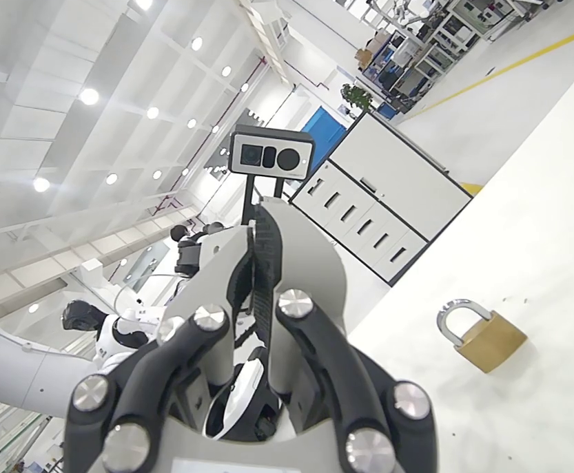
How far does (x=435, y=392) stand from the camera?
0.32 meters

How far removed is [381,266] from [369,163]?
77.1cm

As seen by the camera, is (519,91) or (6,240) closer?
(519,91)

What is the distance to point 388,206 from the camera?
8.119 ft

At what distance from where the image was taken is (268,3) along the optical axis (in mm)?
4924

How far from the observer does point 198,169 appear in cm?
639.3

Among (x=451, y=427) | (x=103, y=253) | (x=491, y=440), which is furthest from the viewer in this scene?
(x=103, y=253)

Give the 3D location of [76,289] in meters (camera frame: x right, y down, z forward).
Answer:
(-3.596, 0.933, 5.253)

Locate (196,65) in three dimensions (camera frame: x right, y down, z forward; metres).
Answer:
(-1.382, -2.725, 4.968)

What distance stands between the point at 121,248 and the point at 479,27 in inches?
262.92

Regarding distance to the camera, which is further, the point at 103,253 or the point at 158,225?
the point at 158,225

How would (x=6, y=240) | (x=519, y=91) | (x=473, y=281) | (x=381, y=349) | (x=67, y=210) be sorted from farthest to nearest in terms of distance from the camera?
(x=67, y=210) → (x=6, y=240) → (x=519, y=91) → (x=381, y=349) → (x=473, y=281)

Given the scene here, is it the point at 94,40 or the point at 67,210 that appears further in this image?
the point at 67,210

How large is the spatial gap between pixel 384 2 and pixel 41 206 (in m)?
6.84

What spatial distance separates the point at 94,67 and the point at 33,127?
3.348ft

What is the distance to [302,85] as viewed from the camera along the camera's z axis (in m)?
6.40

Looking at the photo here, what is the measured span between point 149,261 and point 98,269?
107.2cm

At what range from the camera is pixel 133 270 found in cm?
623.6

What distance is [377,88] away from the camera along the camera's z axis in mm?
5915

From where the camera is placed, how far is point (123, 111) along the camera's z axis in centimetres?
426.7

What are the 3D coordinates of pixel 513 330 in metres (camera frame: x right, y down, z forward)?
(0.177, 0.073, 0.277)

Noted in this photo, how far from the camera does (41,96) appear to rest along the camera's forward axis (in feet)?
10.02

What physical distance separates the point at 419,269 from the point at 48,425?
6.58 m
